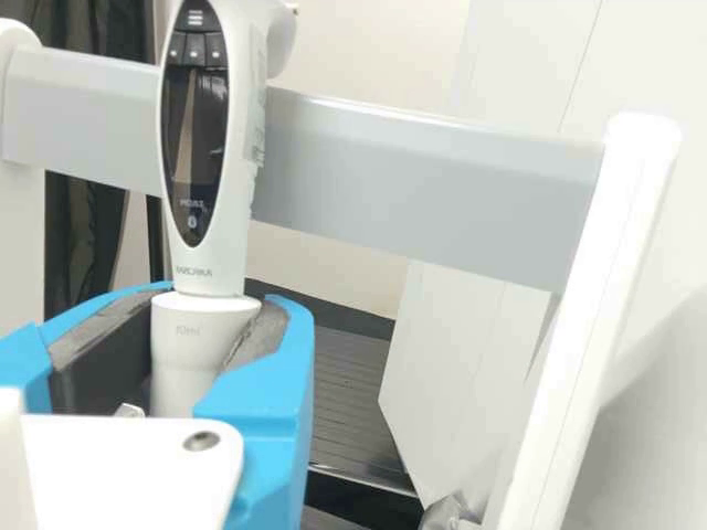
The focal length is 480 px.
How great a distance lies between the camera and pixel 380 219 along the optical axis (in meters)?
0.18

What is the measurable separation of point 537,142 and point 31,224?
24.3 cm

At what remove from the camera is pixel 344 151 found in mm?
174

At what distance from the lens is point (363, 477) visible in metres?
0.49

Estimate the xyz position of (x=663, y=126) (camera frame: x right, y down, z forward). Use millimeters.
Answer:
(93, -42, 148)

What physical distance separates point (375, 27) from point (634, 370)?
819mm

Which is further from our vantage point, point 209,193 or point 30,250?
point 30,250

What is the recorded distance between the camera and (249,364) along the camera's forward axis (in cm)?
9.3

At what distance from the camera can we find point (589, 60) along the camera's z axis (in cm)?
25.6

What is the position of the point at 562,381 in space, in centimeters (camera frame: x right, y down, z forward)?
(7.0, 4.0, 16.6)

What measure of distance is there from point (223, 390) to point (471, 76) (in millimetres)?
359

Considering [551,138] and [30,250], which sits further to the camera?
[30,250]

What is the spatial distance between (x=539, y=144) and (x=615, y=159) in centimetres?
2.3

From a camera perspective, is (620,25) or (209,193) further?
(620,25)

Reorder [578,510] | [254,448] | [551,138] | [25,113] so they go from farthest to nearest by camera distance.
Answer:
[578,510] > [25,113] > [551,138] > [254,448]

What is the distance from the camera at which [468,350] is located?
0.35 meters

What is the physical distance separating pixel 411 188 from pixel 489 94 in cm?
21.7

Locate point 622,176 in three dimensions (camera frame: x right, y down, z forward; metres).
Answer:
(0.082, -0.028, 0.152)

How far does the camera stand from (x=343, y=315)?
1065 mm

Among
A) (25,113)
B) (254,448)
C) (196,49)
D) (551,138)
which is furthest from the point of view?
(25,113)

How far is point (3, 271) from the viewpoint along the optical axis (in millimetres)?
240

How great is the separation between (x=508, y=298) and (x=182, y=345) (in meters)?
0.24

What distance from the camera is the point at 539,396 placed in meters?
0.17
